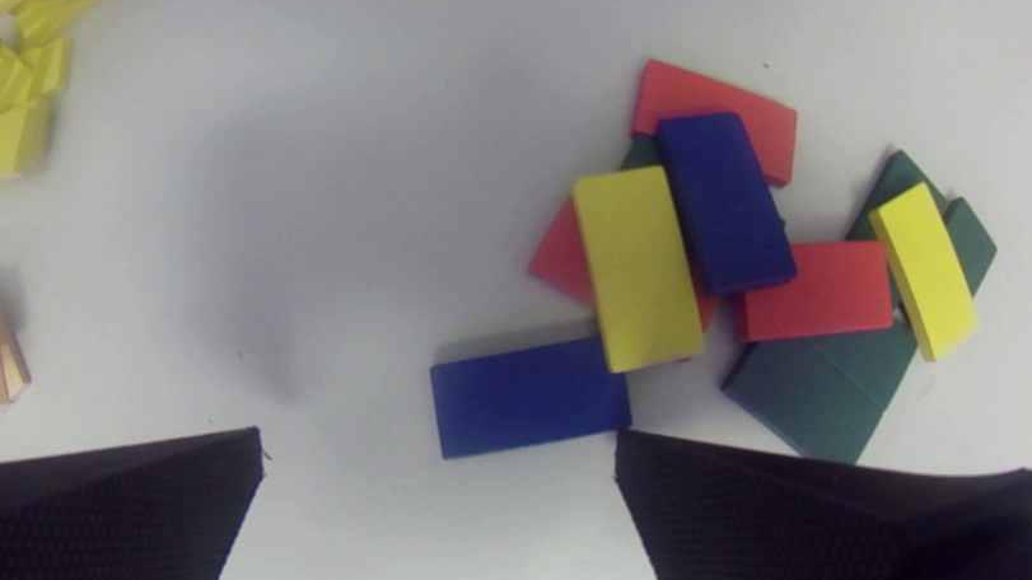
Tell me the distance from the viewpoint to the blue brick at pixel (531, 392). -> Measured from the camera, the blue brick at pixel (531, 392) is 12.3 centimetres away.
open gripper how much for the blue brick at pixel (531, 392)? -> The real width of the blue brick at pixel (531, 392) is roughly 2.1 centimetres.
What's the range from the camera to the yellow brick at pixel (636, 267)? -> Along the camera's viewing axis, the yellow brick at pixel (636, 267) is 11.8 centimetres out.
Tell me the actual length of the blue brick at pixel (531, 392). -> Taking its longest dimension, the blue brick at pixel (531, 392) measures about 4.2 centimetres.
